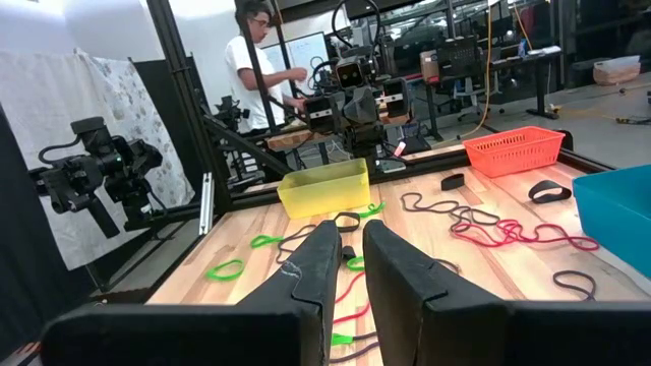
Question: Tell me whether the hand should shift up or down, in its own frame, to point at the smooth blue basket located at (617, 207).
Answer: Move down.

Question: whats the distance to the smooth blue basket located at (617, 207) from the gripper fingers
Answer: 35.9 cm in a straight line.

